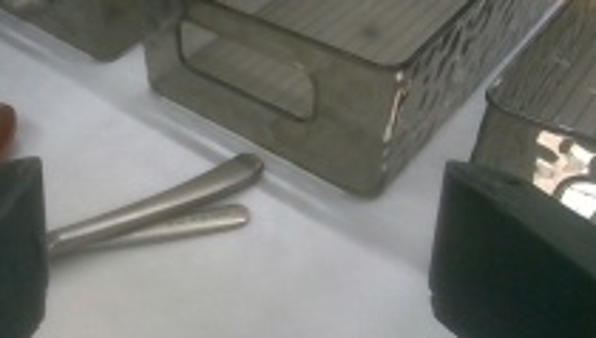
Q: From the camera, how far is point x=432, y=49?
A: ~26.7 cm
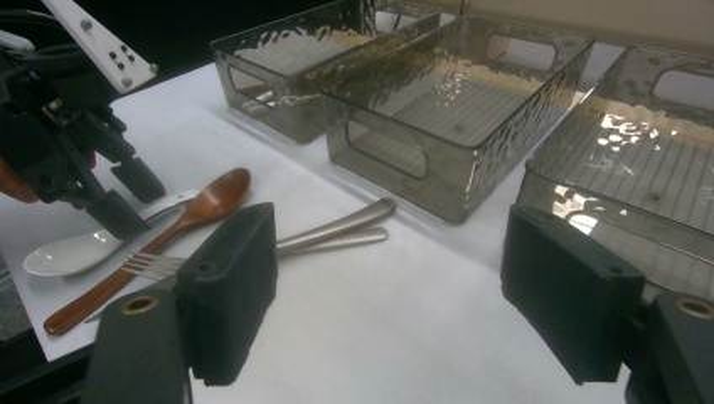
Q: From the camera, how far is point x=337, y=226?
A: ~29.0 cm
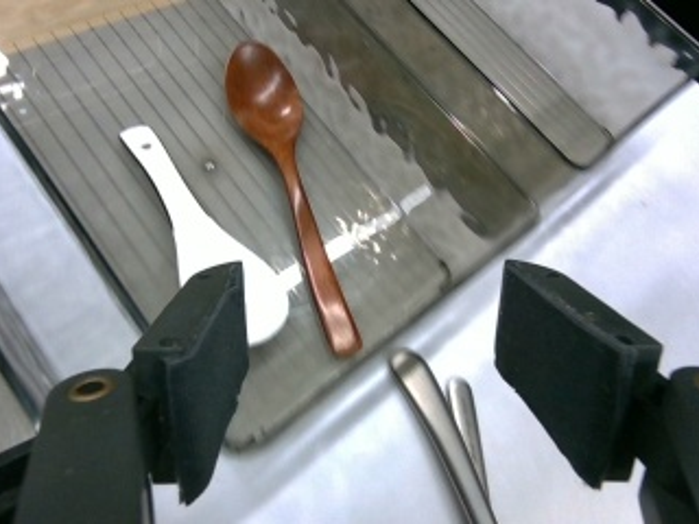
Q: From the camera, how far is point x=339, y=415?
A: ~21.9 cm
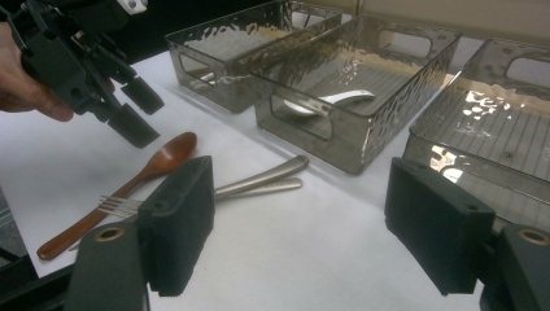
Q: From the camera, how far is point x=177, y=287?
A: ~7.0 cm
